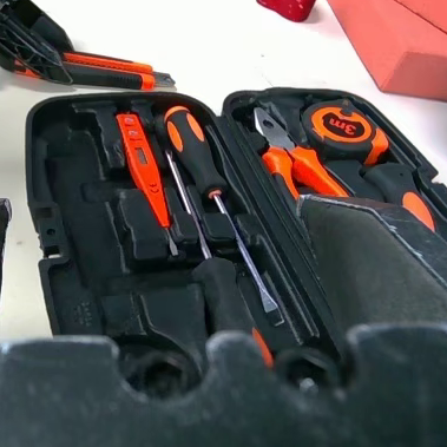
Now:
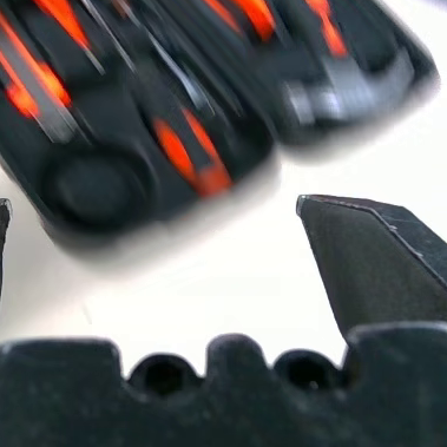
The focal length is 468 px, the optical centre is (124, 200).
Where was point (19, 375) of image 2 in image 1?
on the gripper
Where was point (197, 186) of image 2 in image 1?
hidden
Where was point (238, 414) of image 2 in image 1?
on the gripper
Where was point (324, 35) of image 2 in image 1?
hidden
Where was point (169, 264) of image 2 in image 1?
out of view
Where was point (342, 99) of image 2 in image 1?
out of view
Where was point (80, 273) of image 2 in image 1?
out of view
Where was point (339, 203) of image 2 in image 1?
on the gripper
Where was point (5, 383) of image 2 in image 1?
on the gripper
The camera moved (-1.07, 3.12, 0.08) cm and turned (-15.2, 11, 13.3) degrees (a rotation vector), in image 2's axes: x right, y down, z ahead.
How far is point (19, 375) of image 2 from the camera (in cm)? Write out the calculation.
Same point in image 1: it moves with the camera, so can't triangulate
Estimated depth ≈ 5.8 cm
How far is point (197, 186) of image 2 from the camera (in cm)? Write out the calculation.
Same point in image 1: hidden, so can't triangulate
Estimated depth ≈ 22.7 cm
